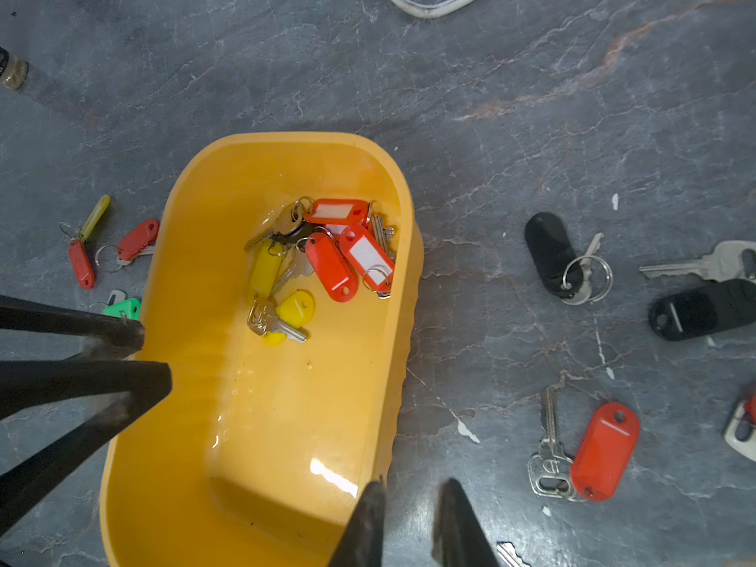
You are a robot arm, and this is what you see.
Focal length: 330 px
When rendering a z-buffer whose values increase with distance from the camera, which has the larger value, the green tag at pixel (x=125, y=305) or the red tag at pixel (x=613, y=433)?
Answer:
the green tag
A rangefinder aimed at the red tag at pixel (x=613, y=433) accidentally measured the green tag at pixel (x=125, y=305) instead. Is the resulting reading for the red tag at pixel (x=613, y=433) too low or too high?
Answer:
too high
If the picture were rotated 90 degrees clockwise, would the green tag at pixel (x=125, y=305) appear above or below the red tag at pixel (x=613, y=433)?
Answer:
above
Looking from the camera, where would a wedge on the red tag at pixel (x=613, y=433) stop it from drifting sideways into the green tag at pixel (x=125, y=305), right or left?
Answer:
left
